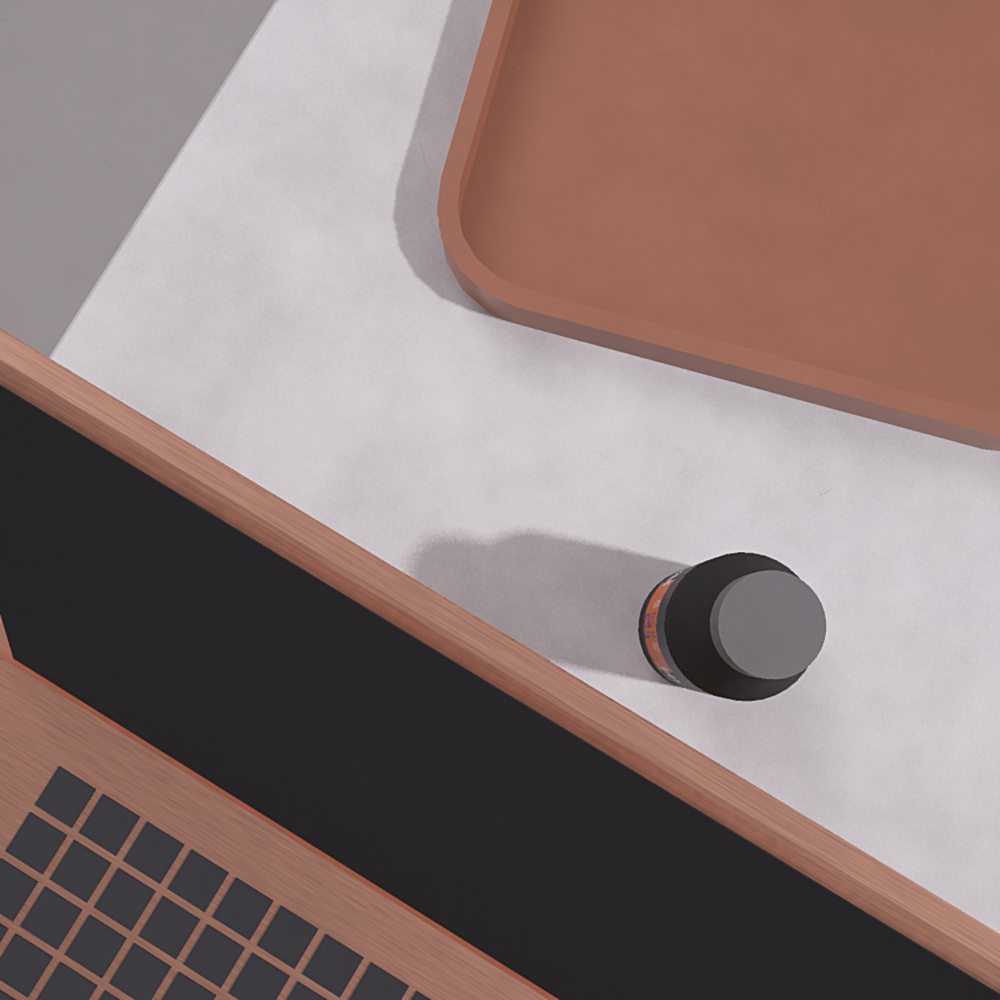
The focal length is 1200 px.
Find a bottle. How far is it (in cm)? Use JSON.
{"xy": [732, 627], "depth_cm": 33.3}
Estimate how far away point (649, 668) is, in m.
0.454
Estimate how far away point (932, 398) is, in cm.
44.2
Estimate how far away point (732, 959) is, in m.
0.312
